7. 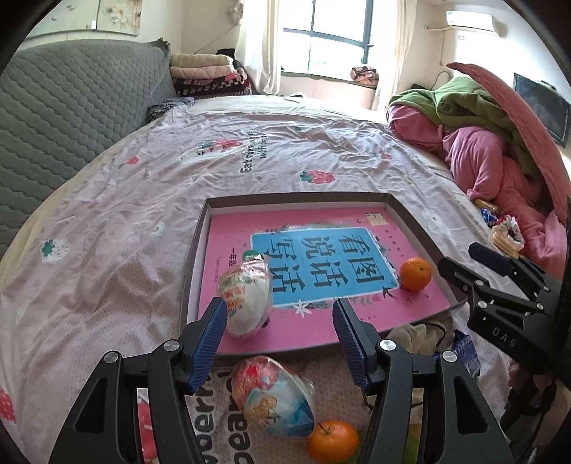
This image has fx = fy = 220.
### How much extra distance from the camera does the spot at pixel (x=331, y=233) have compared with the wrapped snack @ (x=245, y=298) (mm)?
~134 millimetres.

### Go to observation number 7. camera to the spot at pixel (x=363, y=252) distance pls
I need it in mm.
~275 millimetres.

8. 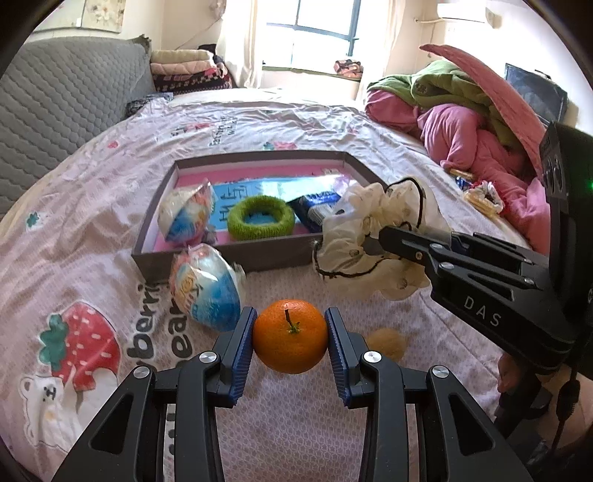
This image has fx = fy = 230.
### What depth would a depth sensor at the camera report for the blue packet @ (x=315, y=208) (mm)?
~231 millimetres.

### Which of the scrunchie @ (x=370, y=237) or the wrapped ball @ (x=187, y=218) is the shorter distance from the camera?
The scrunchie.

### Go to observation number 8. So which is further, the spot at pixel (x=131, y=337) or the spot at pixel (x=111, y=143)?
The spot at pixel (x=111, y=143).

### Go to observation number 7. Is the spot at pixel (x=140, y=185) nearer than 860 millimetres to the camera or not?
Yes.

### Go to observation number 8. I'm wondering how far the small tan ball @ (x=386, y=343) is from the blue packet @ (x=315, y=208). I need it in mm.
~147 millimetres.

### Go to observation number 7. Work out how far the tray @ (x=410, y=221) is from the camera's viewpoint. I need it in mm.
~296 millimetres.

